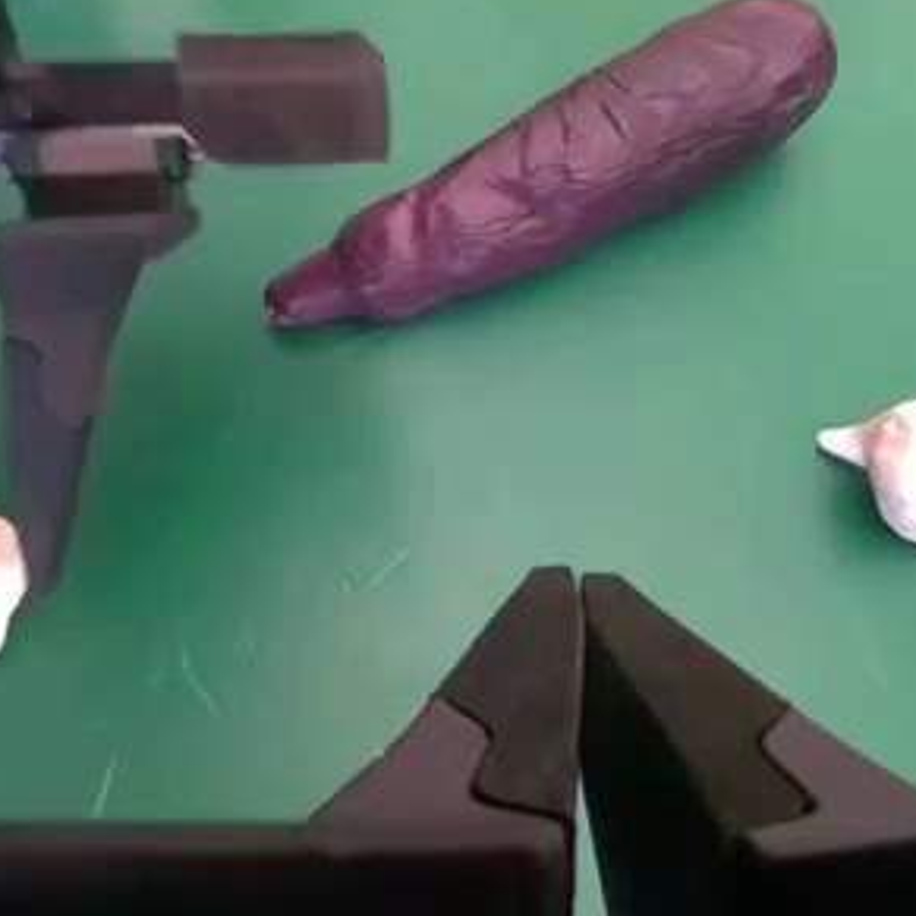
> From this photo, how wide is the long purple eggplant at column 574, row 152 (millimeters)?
It's about 36 mm across.
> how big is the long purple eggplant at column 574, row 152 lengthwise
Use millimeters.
I make the long purple eggplant at column 574, row 152 about 156 mm.
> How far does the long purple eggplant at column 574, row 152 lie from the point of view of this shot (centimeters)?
Estimated at 24.4 cm.
